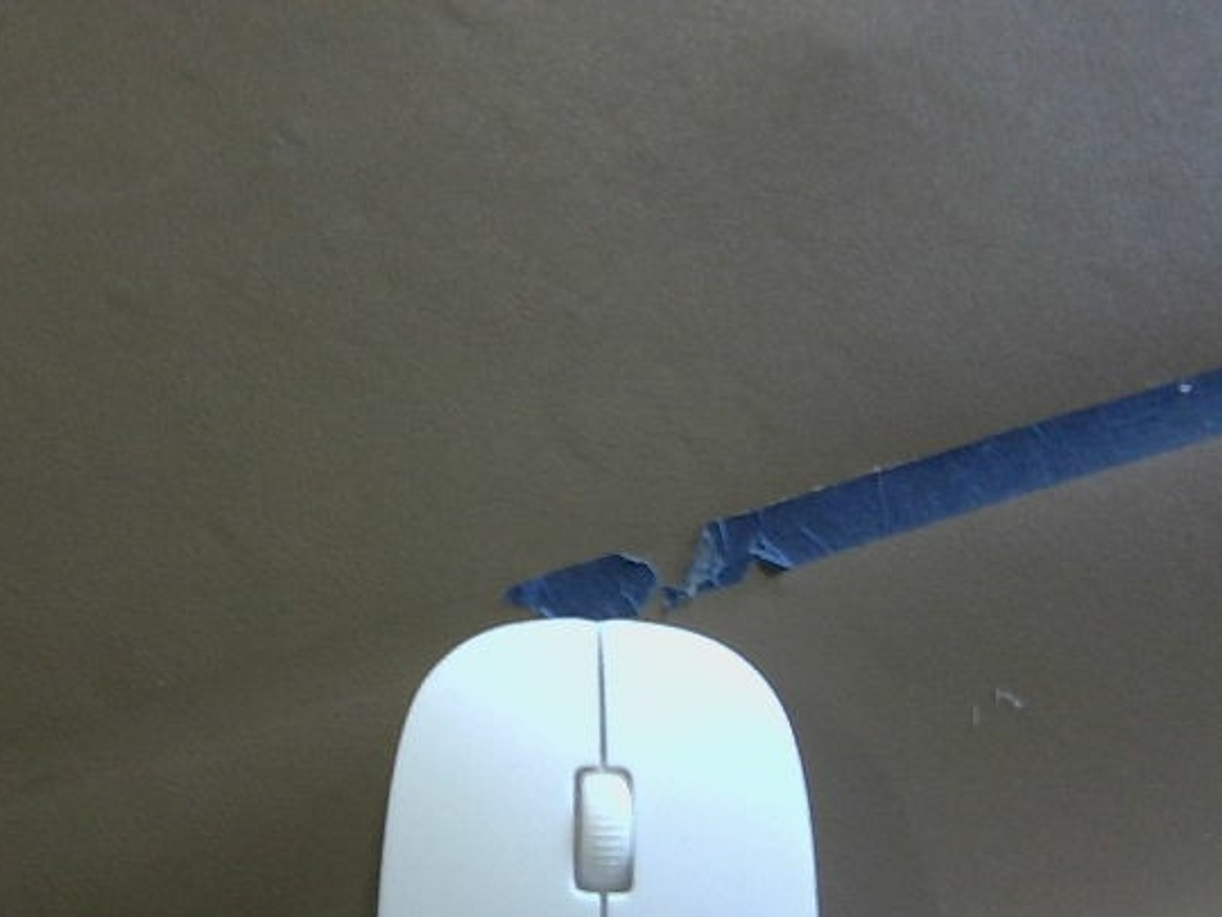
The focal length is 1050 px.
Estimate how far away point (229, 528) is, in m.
0.156
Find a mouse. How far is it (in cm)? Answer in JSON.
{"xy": [598, 904], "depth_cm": 13.2}
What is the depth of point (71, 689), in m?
0.154
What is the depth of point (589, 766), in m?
0.136
